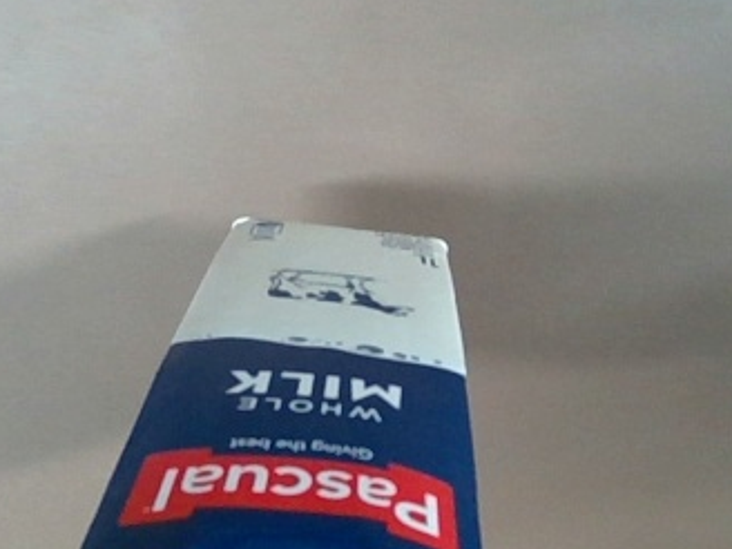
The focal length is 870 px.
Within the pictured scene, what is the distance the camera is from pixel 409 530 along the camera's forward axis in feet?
0.447

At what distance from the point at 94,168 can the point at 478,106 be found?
0.168 meters

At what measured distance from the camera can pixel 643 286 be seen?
405 mm

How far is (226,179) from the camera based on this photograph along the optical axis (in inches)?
14.97

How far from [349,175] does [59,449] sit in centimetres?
19.3

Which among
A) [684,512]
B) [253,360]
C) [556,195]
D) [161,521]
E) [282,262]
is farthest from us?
[684,512]

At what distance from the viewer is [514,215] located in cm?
39.3

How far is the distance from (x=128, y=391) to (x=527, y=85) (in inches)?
8.97

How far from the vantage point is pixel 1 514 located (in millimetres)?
417

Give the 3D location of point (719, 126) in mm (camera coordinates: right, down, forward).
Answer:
(154, -64, 387)

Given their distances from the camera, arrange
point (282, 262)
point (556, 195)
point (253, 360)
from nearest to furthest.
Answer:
point (253, 360), point (282, 262), point (556, 195)

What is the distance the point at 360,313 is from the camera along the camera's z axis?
207mm

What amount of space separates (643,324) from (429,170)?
0.126m

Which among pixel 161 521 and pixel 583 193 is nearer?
pixel 161 521

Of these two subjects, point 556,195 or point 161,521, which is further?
point 556,195

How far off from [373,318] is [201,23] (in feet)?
0.677

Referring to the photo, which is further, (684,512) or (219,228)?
(684,512)

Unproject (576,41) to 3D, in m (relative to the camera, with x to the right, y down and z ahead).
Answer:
(0.088, -0.097, 0.374)

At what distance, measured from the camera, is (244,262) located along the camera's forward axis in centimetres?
23.4

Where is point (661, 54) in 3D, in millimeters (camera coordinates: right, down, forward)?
(125, -92, 378)

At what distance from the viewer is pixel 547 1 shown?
1.212 feet

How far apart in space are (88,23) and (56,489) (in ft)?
0.722

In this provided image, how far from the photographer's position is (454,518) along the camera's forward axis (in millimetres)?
142
